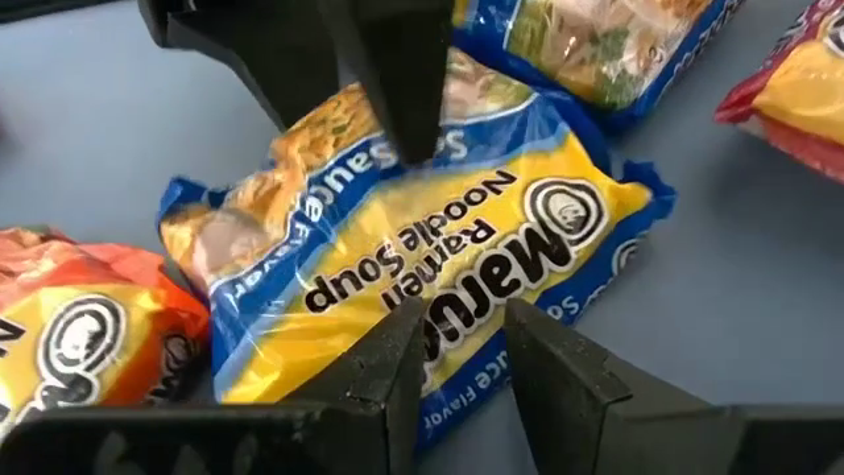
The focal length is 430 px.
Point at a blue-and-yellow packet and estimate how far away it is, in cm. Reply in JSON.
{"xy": [347, 231], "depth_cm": 10.7}
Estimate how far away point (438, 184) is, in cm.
11.7
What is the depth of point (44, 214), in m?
0.192
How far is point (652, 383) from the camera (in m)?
0.063
